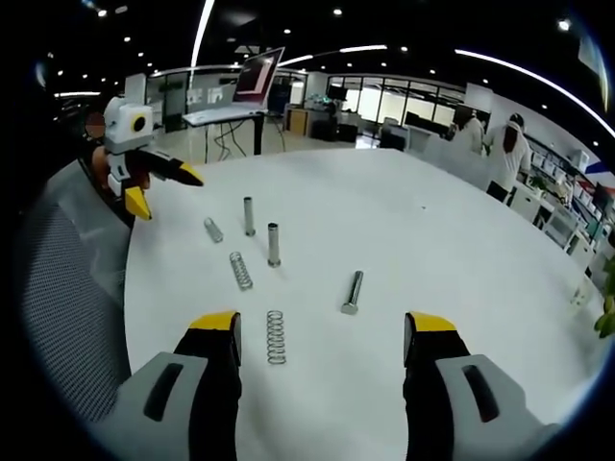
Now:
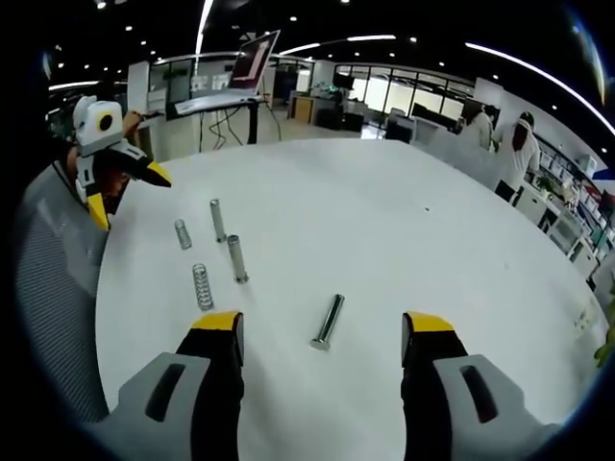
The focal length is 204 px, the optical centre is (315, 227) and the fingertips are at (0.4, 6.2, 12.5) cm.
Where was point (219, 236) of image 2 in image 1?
[248, 231]
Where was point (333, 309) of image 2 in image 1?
[356, 281]
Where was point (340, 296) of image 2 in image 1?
[360, 272]
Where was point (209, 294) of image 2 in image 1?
[247, 277]
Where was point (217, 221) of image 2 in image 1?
[248, 216]
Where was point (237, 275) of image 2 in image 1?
[272, 260]
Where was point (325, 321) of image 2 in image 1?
[350, 290]
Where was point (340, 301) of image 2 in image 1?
[360, 275]
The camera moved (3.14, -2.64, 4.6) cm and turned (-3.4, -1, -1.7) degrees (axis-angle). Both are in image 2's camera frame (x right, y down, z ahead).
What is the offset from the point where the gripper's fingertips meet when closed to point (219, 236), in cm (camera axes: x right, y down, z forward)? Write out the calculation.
Match in image 1: (248, 231)
Lens distortion: too large to triangulate
Depth by eye ≈ 24.0 cm
Right of the camera ≈ -12.2 cm
Down from the camera ≈ 1.1 cm
From the fingertips = (right, down, depth) − fingertips = (-12.2, 1.1, 24.0) − (0.4, 6.2, 12.5) = (-12.6, -5.1, 11.5) cm
Would closing now pinch that exact spot? no
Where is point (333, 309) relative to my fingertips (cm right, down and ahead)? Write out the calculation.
Match in image 1: (356, 281)
Lens distortion: small
Without the rotation = (356, 281) rotated by (3.4, 1, 1.7) degrees = (358, 270)
Parallax in y = 270 − 309 = -39 px
Pixels from centre = 270 − 227 = 43 px
Depth = (focal length × move down − pixels from centre × move ahead) ÷ parallax = (204 × (-2.64) − 43 × 4.6) ÷ (-39) = (-538.56 − 197.8) ÷ (-39) = -736.36 ÷ (-39) = 18.9 cm
Right of the camera ≈ 1.8 cm
Down from the camera ≈ 8.1 cm
From the fingertips = (right, down, depth) − fingertips = (1.8, 8.1, 18.9) − (0.4, 6.2, 12.5) = (1.4, 1.9, 6.4) cm
Would closing now pinch that exact spot? no
